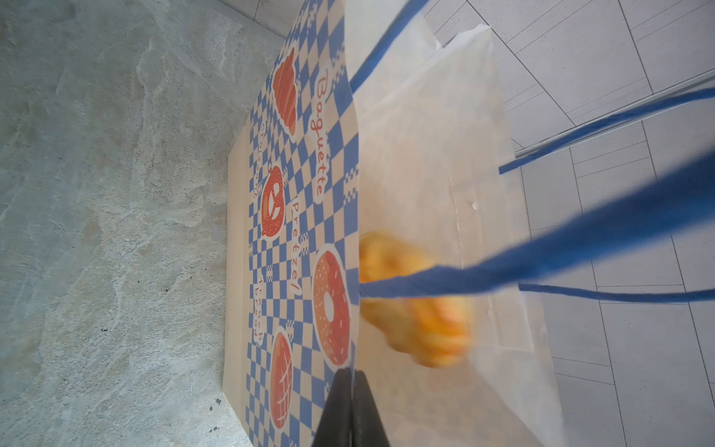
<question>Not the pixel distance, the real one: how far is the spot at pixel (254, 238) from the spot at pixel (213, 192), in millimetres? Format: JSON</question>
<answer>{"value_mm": 148}</answer>
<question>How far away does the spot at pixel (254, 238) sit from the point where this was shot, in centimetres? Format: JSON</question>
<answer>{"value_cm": 21.1}</answer>
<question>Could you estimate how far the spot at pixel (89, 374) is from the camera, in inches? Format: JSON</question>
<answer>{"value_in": 9.1}</answer>
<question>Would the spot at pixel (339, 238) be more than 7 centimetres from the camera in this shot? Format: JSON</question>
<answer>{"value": true}</answer>
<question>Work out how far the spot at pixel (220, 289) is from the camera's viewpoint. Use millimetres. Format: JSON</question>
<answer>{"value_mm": 302}</answer>
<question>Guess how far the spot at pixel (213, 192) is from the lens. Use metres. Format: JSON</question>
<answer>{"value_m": 0.315}</answer>
